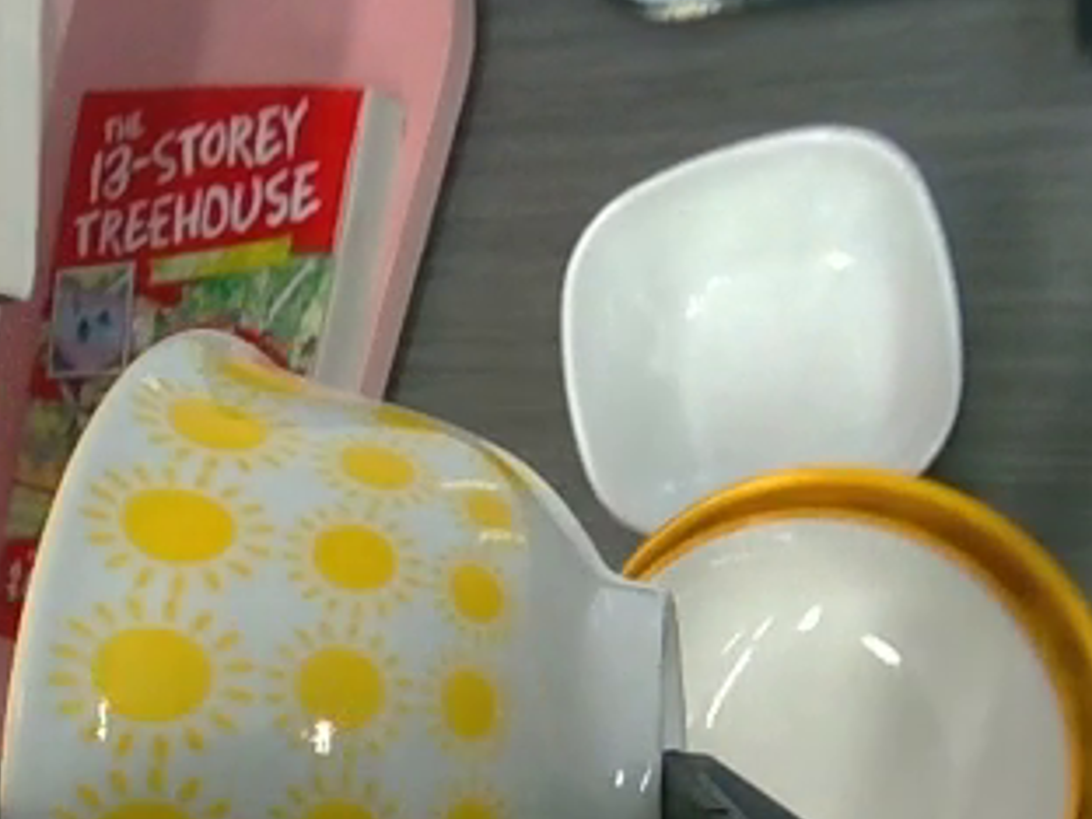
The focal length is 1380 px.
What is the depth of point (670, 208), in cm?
37.8
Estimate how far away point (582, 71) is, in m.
0.436
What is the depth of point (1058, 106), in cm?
36.4
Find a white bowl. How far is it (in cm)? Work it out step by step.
Location: (761, 302)
Endpoints: (563, 364), (950, 280)
Size in pixels = sqrt((950 - 563)^2 + (364 - 280)^2) = 396 px
Physical size ≈ 10.2 cm
Depth = focal length * physical size / size in pixels = 1380 * 10.2 / 396 = 35.5 cm
